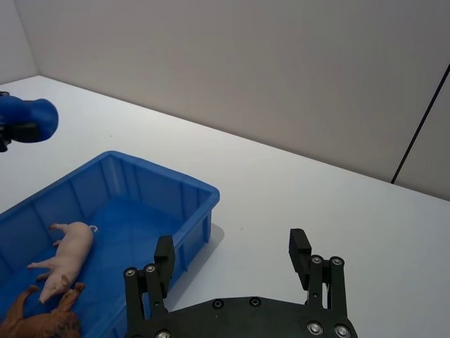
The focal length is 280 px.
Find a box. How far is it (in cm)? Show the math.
Position in the image: (200, 188)
Opposite edges: (81, 317), (123, 153)
Size in the image = √((123 − 81)² + (317 − 153)²) = 169 px
Real size ≈ 19.4 cm
Depth = focal length × real size ÷ size in the image = 280 × 19.4 ÷ 169 = 32.1 cm
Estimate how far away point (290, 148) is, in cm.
53.5
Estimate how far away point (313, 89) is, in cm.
45.6
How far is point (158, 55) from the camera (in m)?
0.581
